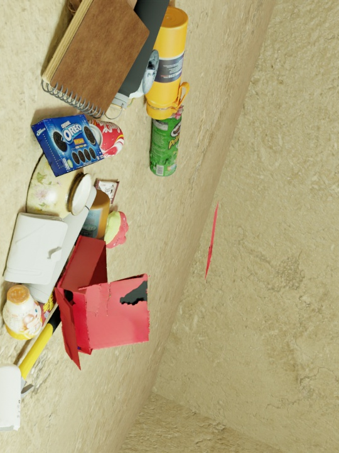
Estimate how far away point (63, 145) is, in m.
0.859
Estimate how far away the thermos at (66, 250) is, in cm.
100.8
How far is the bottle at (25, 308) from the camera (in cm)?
94.4
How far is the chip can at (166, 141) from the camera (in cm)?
143.3
